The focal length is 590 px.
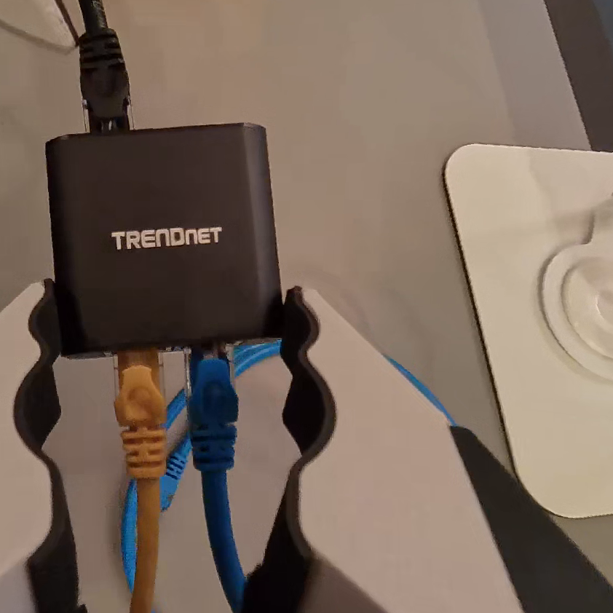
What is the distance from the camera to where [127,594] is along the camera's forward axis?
0.763ft

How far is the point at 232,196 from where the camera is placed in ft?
0.450

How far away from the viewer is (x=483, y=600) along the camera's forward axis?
0.070m

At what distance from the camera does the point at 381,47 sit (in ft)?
1.370
